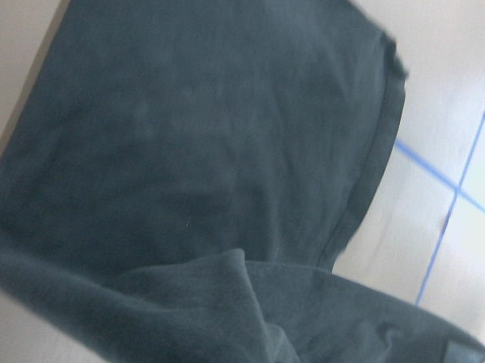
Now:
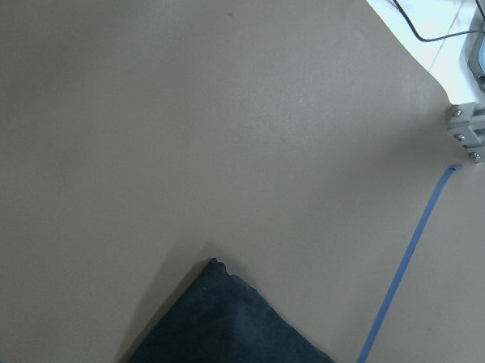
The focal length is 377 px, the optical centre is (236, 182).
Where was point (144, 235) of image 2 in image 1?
out of view
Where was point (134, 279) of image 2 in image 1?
out of view
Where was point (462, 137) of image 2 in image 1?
out of view
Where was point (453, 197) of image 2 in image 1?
out of view
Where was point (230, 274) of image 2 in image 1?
out of view
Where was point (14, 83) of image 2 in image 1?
out of view
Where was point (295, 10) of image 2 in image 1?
out of view
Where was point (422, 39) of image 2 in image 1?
out of view
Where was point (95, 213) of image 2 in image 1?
out of view
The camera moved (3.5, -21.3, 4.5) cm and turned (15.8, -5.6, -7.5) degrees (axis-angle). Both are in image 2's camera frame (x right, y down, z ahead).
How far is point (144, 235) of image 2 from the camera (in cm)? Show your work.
Match in image 1: out of view, so can't triangulate
Depth by eye ≈ 25.8 cm
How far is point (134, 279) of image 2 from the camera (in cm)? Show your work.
Match in image 1: out of view, so can't triangulate
Depth by eye ≈ 25.5 cm
